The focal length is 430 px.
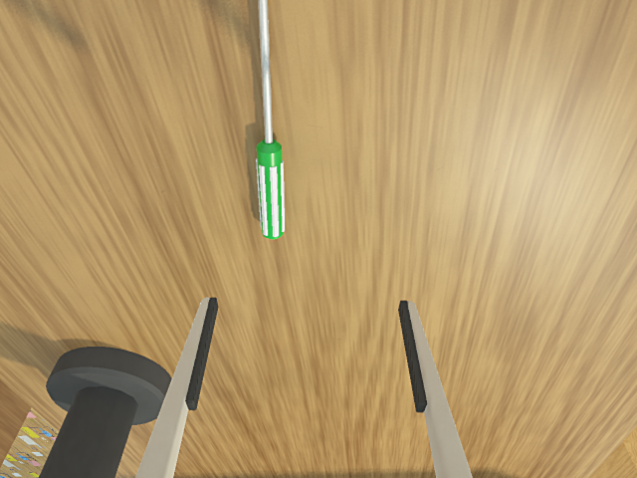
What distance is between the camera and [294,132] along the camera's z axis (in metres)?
0.20

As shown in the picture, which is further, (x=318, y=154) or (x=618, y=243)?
(x=618, y=243)

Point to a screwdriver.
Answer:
(269, 146)

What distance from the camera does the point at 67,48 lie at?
0.570ft

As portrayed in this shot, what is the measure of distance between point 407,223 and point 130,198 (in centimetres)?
14.7

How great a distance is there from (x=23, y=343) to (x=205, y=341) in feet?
0.85

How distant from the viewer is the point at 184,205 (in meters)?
0.23

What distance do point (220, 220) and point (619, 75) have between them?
0.638 feet

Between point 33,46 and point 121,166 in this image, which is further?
point 121,166

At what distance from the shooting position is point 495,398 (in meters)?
0.36

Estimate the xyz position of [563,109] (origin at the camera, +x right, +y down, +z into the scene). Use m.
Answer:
(0.107, -0.057, 0.189)

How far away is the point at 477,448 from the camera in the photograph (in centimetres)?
43.5

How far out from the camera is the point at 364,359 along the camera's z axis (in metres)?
0.33

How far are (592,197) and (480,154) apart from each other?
0.07m

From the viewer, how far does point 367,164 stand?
0.687 ft

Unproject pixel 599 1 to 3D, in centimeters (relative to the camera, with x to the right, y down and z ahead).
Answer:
(10.4, -8.8, 16.0)

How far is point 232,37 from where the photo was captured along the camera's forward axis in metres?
0.17

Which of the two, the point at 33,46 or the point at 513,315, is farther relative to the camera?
the point at 513,315
